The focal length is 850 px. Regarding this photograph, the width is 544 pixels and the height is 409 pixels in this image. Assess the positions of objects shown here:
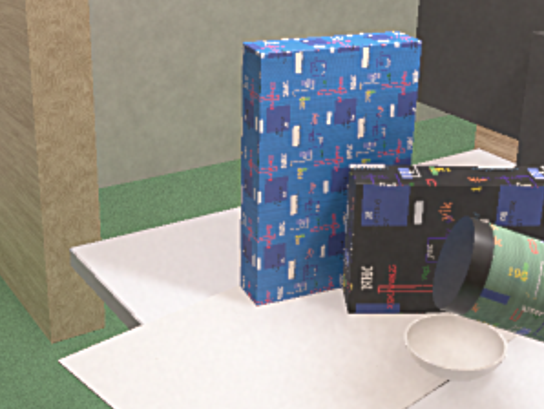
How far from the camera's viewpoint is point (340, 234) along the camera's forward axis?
976 millimetres

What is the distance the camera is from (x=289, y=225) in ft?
3.090

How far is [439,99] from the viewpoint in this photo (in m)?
1.250

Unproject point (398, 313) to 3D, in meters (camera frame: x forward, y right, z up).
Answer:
(0.955, 0.142, -0.121)

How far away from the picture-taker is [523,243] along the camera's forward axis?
0.592m

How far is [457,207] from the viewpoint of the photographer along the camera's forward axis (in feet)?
2.967

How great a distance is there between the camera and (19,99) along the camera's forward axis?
2.183 meters

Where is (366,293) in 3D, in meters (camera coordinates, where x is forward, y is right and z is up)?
(0.943, 0.104, -0.097)

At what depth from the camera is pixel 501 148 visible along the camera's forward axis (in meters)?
1.424

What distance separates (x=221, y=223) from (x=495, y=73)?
0.427m

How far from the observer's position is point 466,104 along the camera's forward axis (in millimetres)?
1204

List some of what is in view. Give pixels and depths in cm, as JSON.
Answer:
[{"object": "bowl", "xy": [455, 346], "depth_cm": 89.0}, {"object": "box", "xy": [420, 218], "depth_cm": 90.8}]
